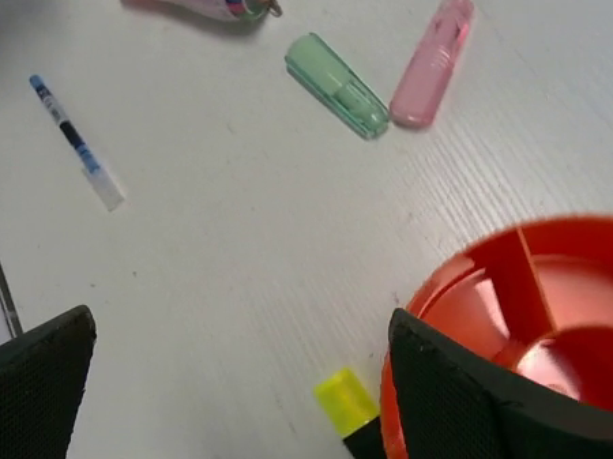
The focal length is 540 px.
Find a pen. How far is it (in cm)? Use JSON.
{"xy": [105, 188], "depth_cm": 39.3}
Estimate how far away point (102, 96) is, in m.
0.41
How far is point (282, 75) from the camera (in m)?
0.36
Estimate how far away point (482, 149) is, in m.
0.31
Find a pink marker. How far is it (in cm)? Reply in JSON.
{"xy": [422, 83], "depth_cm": 32.0}
